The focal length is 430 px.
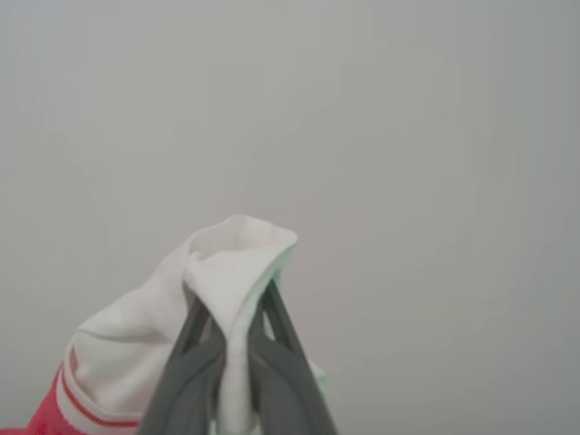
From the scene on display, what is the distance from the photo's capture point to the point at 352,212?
49.9 cm

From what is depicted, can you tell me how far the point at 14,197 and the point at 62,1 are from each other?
0.28 meters

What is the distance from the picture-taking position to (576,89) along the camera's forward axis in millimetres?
418

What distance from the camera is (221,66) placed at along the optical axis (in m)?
0.45

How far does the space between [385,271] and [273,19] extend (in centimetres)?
30.3

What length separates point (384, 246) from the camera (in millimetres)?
511

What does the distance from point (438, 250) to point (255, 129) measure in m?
0.24

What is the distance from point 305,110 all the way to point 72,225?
13.96 inches

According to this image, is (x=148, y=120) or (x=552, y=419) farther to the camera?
(x=552, y=419)

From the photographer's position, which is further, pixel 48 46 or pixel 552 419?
pixel 552 419

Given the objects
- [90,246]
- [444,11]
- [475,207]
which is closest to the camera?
[444,11]

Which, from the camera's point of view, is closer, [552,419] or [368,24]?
[368,24]

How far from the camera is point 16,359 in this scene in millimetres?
697

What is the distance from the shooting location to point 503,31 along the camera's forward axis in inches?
16.02

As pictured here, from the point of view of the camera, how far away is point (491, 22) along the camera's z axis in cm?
40.5

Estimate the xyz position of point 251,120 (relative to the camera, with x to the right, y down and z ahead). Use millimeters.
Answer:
(-42, -107, 472)

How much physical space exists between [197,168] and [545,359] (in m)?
0.46

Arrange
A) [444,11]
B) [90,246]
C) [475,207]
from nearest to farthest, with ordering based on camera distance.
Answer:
[444,11], [475,207], [90,246]

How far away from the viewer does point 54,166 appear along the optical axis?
0.53 meters

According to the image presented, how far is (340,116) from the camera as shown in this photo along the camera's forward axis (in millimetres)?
458

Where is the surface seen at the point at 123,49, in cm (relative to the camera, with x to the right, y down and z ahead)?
(-18.4, -18.8, 45.7)

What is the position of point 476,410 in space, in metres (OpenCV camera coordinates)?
(0.234, 0.245, 0.587)

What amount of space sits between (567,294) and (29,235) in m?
0.68
